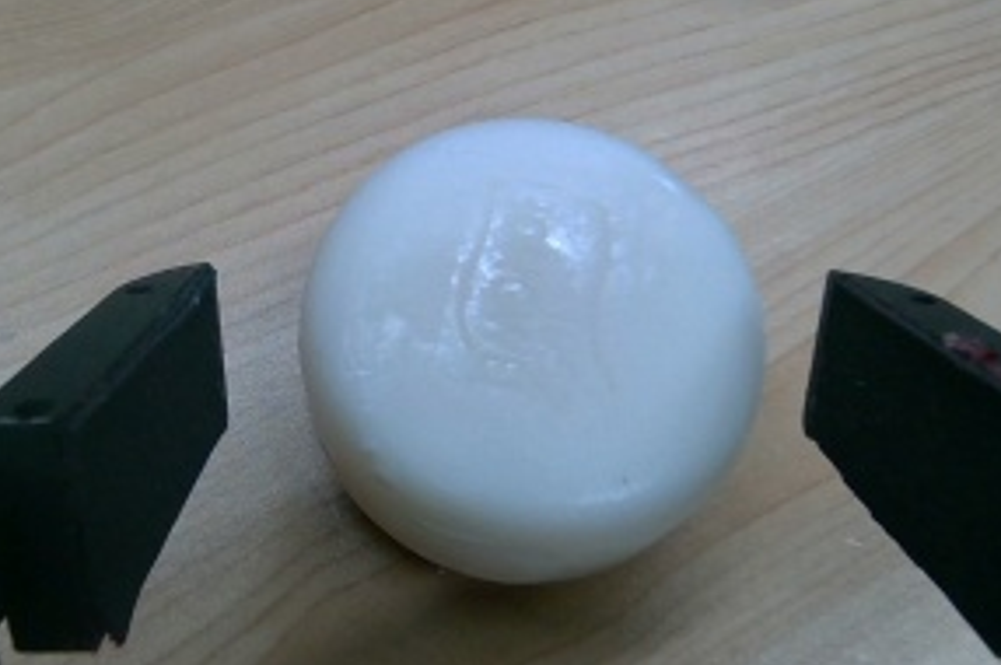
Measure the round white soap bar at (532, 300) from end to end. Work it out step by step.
Physical size ≈ 6.4 cm
Endpoints: (532, 120), (532, 579)
Size in pixels = 579 - 120 = 459 px
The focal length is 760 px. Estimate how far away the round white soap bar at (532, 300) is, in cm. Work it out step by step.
Depth = focal length * physical size / size in pixels = 760 * 6.4 / 459 = 10.6 cm
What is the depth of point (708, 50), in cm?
17.5
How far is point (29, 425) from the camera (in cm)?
6.2
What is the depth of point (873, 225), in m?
0.154
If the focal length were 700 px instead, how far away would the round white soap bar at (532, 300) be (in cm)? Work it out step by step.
Depth = focal length * physical size / size in pixels = 700 * 6.4 / 459 = 9.8 cm
